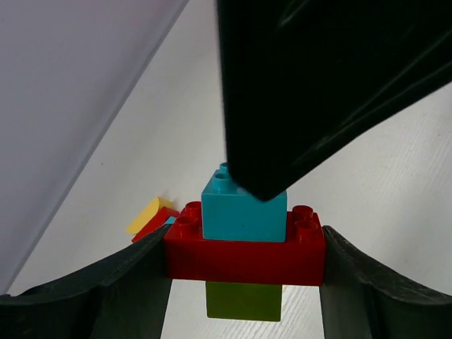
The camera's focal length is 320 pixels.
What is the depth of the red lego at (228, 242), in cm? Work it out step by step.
True size: about 6.2 cm
Edges: (164, 240), (325, 246)
Size in pixels = sqrt((325 - 164)^2 + (246 - 240)^2) = 161 px
Depth = focal length * true size / size in pixels = 320 * 6.2 / 161 = 12.3 cm
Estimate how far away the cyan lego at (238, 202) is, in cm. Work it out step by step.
True size: about 3.1 cm
Edges: (201, 201), (286, 204)
Size in pixels = sqrt((286 - 201)^2 + (204 - 201)^2) = 85 px
Depth = focal length * true size / size in pixels = 320 * 3.1 / 85 = 11.7 cm
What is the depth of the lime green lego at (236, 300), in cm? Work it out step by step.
True size: about 3.1 cm
Edges: (206, 299), (280, 303)
Size in pixels = sqrt((280 - 206)^2 + (303 - 299)^2) = 74 px
Depth = focal length * true size / size in pixels = 320 * 3.1 / 74 = 13.4 cm
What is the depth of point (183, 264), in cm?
12.4
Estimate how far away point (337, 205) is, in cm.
34.9
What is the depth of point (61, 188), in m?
0.548
